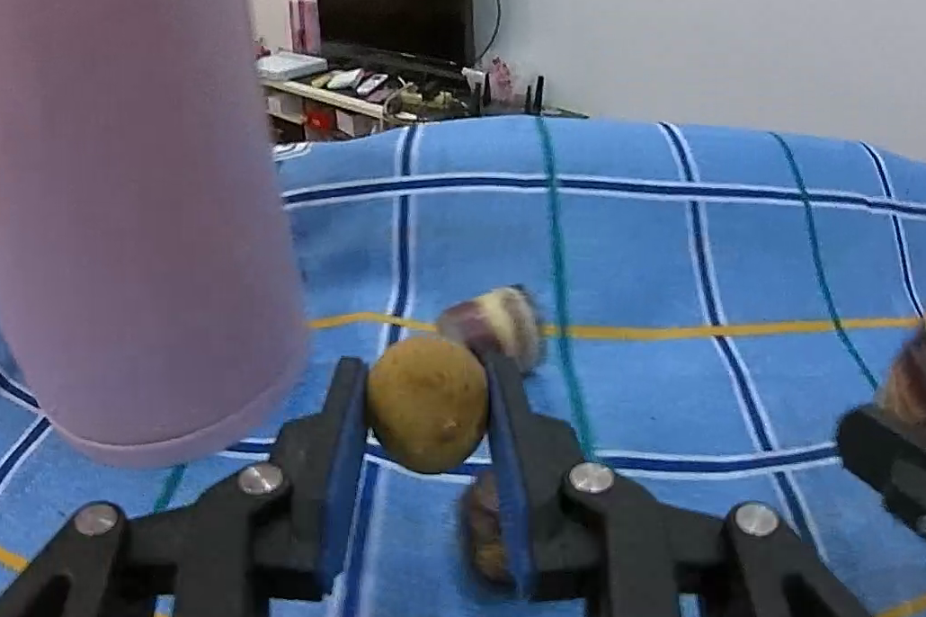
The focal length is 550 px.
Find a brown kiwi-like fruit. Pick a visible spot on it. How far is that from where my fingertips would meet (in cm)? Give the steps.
Where the fingertips would meet: at (425, 380), depth ≈ 13.1 cm
Brown kiwi-like fruit: at (423, 386), depth ≈ 10.3 cm
Ahead = object depth - fingertip depth = 10.3 - 13.1 = -2.8 cm
Right of the fingertips ≈ 0.0 cm
Down from the fingertips ≈ -0.6 cm
Total distance = sqrt(ahead^2 + right^2 + down^2) = sqrt((-2.8)^2 + 0.0^2 + (-0.6)^2) = 2.9 cm
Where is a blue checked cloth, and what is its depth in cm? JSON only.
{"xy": [648, 240], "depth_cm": 26.5}
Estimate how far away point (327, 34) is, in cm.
206.4
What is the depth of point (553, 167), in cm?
28.5
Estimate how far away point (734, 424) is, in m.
0.189
